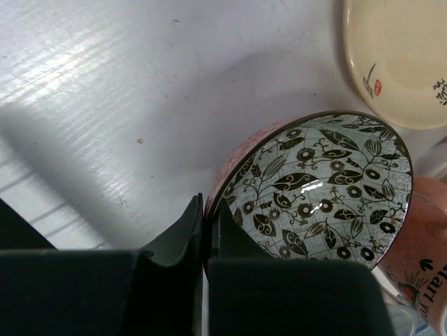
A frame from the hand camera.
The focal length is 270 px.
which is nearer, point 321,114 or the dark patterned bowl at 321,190 Point 321,114.
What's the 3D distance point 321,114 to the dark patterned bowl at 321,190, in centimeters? 7.3 cm.
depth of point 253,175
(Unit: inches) 6.8 in.
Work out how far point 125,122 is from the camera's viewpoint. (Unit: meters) 0.148 m.
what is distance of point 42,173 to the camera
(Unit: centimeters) 14.7 cm.
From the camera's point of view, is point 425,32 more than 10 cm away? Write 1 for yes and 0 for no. 1
